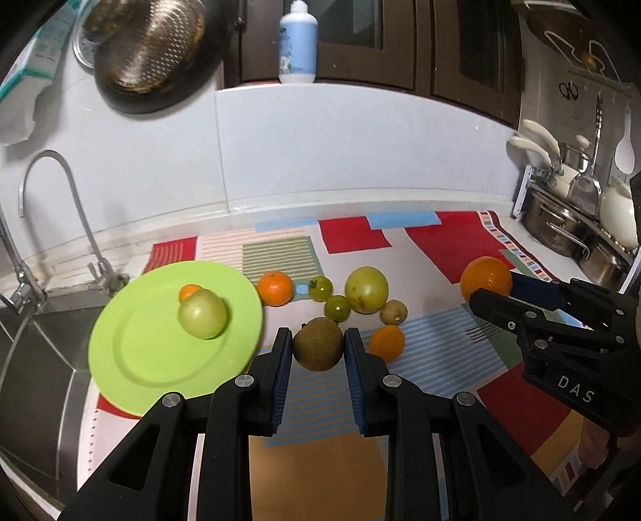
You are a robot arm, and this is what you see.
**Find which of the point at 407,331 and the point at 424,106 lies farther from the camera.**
The point at 424,106 sits farther back.

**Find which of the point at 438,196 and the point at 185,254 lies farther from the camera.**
The point at 438,196 sits farther back.

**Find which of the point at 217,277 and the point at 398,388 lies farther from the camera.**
The point at 217,277 sits farther back.

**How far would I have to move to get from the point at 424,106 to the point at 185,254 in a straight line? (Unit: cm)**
It's about 48 cm.

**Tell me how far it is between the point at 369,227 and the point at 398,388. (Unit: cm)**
approx 37 cm

